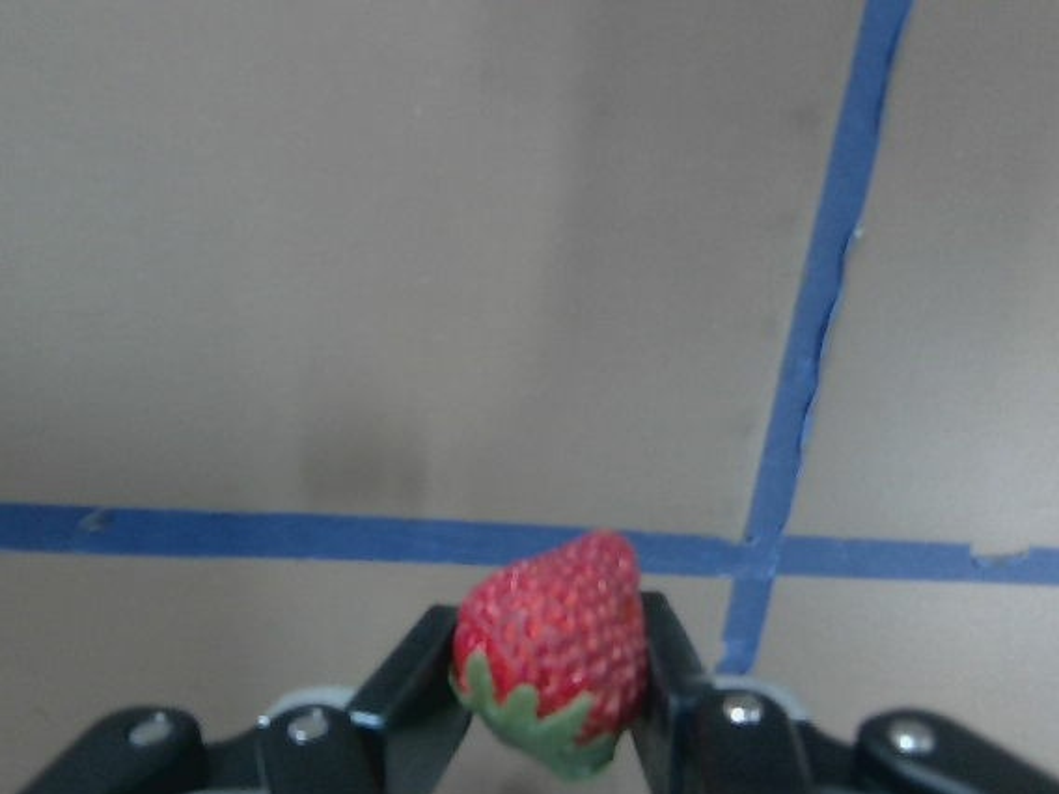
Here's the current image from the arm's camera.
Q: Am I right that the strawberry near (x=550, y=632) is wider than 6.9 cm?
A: No.
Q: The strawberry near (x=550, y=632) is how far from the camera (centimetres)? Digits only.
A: 13
